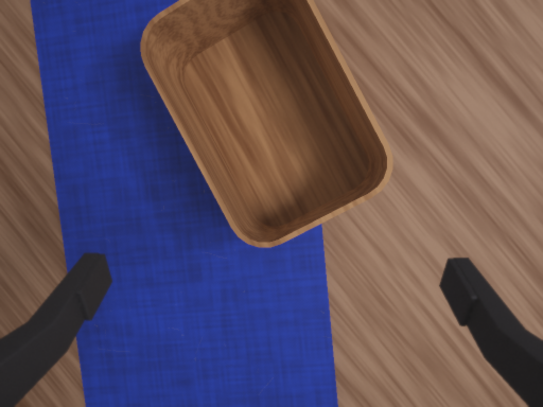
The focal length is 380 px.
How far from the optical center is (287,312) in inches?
12.51

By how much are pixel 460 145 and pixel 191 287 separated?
0.247 meters

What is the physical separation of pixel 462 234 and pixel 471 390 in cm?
12.9

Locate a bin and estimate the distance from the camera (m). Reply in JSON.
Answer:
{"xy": [267, 112], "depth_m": 0.304}

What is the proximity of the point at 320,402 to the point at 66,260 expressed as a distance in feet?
0.826

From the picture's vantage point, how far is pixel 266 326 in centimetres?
32.1

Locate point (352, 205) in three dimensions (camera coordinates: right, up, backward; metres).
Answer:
(0.049, -0.001, -0.230)

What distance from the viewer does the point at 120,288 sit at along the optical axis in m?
0.331

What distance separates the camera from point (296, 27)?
0.972 ft

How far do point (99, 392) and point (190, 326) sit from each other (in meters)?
0.107

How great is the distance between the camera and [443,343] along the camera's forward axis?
0.309m

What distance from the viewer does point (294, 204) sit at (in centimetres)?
30.7

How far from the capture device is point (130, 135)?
0.319 m

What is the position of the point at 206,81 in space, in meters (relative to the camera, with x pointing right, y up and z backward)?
(-0.053, 0.099, -0.307)

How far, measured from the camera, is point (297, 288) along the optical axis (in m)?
0.315

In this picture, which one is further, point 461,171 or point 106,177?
point 106,177

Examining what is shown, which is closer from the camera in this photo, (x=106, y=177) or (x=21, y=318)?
(x=106, y=177)
